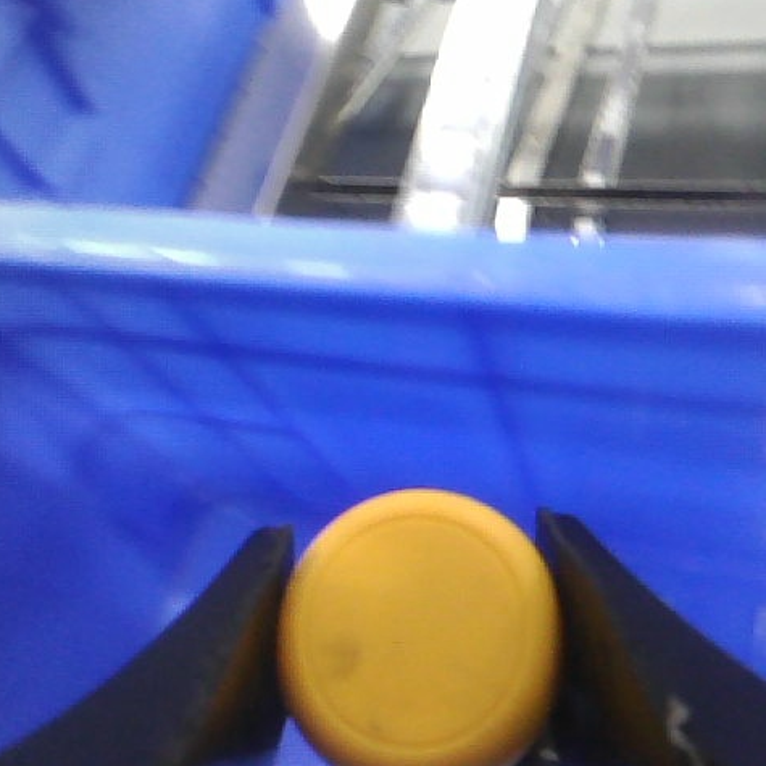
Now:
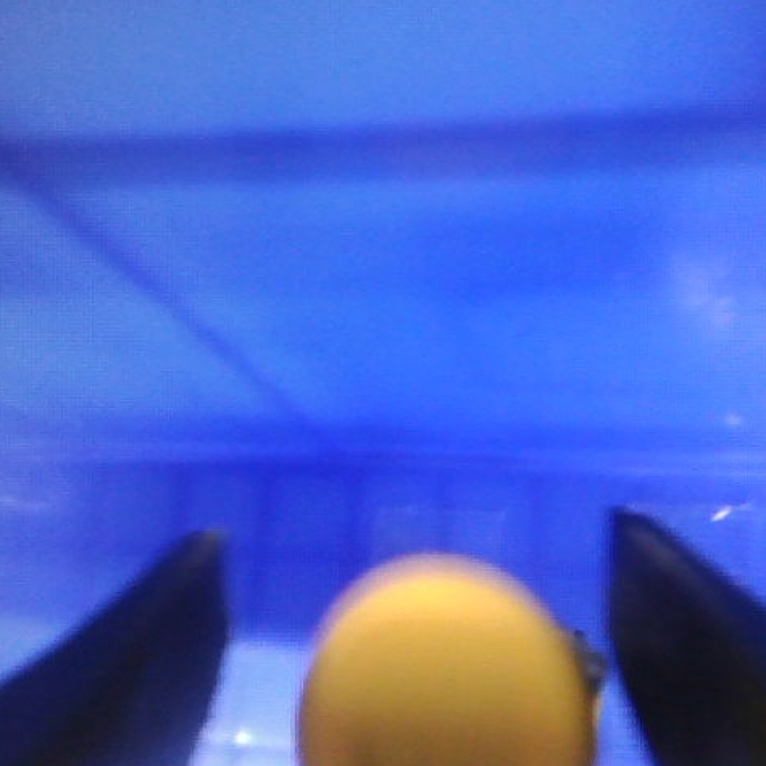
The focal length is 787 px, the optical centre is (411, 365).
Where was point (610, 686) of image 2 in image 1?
hidden
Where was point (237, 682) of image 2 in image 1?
hidden
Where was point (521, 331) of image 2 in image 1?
[728, 493]
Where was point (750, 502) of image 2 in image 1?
out of view
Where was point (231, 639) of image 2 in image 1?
hidden
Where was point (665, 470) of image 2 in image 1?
out of view
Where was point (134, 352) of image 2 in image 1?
[474, 470]
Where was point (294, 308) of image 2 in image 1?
[594, 464]
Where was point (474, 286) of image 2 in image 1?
[710, 469]
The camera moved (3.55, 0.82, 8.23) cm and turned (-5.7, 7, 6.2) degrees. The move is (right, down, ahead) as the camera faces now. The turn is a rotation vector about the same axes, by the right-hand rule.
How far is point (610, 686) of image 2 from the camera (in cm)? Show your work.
Same point in image 1: hidden, so can't triangulate
Estimated depth ≈ 15.8 cm
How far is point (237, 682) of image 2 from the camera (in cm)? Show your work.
Same point in image 1: hidden, so can't triangulate
Estimated depth ≈ 17.0 cm
